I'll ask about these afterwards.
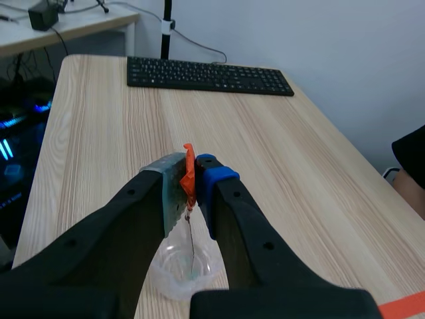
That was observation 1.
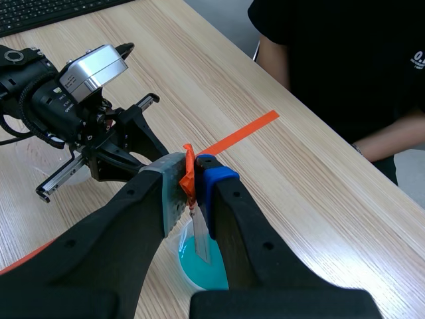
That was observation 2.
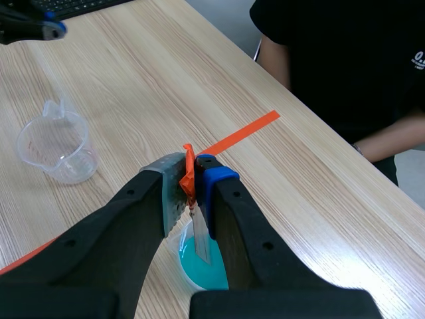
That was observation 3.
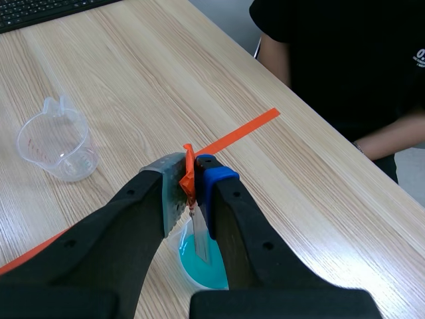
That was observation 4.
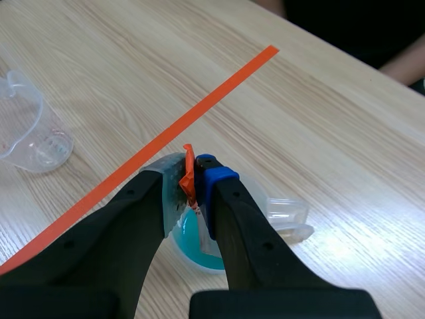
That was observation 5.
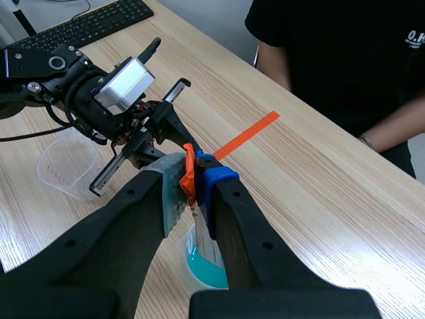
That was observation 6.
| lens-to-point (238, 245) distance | 2.8 inches |
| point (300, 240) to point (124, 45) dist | 24.9 inches |
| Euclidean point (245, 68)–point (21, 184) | 20.5 inches |
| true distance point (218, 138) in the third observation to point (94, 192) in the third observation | 9.1 inches |
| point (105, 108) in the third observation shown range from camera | 19.7 inches |
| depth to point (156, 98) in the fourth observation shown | 20.3 inches |
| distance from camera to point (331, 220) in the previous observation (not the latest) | 12.1 inches |
